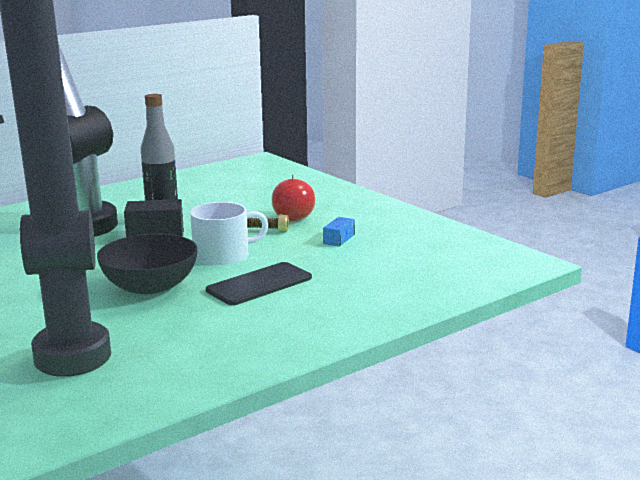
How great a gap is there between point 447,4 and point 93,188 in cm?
220.1

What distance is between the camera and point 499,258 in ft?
4.832

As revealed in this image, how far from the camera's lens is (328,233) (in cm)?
153.1

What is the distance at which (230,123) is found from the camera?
2055 millimetres

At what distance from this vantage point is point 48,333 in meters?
1.137

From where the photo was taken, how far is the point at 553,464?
208.3cm

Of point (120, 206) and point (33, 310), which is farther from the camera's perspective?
point (120, 206)

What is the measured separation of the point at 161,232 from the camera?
1550 mm

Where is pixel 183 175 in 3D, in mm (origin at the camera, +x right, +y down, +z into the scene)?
(-291, -137, 1932)

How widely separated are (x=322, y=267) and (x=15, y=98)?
0.589m

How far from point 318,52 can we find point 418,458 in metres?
2.957

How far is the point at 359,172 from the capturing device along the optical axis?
3.405 meters

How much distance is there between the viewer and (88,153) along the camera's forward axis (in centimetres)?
155.8

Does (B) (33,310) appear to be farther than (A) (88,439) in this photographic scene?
Yes

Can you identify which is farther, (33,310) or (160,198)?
(160,198)

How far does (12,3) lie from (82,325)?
39.8cm

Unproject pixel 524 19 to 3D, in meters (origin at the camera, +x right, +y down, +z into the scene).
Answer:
(0.935, -1.008, 4.146)
